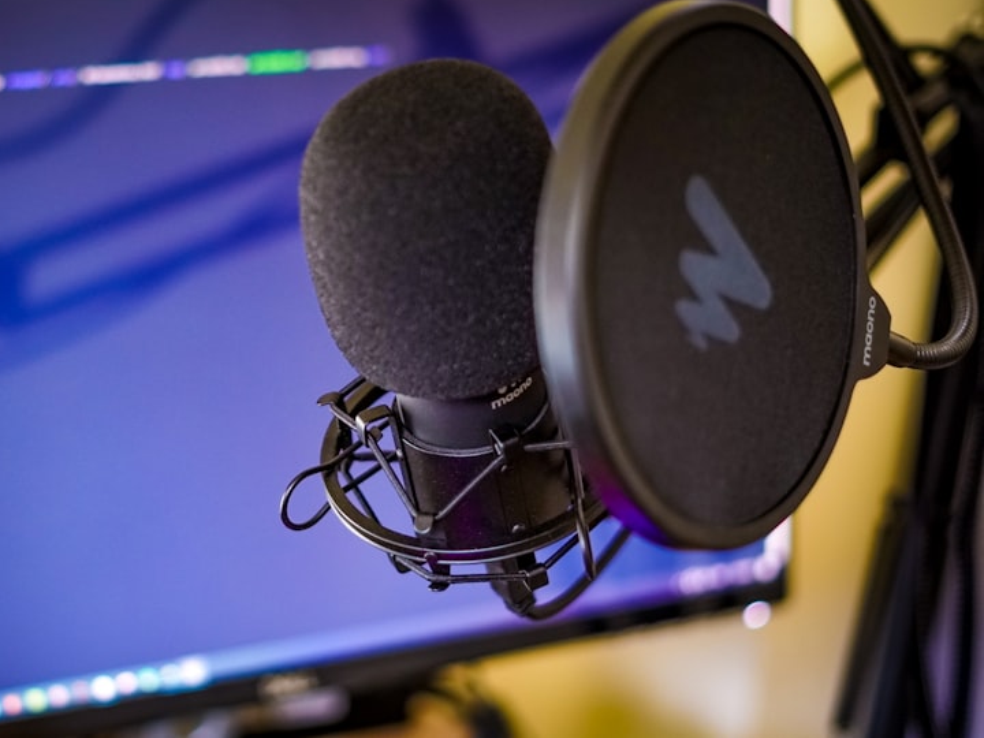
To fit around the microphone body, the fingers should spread 52mm.
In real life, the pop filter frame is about 145mm long.
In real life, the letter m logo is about 48mm long.
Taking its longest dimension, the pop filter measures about 157mm.
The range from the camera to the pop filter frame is 483mm.
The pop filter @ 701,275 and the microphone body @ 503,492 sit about 104mm from each other.
